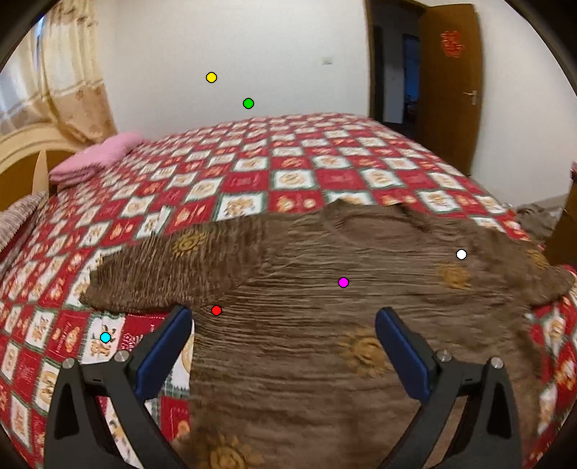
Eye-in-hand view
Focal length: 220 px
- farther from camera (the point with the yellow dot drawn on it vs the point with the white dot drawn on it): The point with the yellow dot drawn on it
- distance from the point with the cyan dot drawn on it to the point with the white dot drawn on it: 49.0cm
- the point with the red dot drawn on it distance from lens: 21.3cm
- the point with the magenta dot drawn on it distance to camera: 23.9cm
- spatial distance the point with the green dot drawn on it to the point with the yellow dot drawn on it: 44.4cm
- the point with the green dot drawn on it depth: 179.2cm
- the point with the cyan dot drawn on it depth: 18.2cm
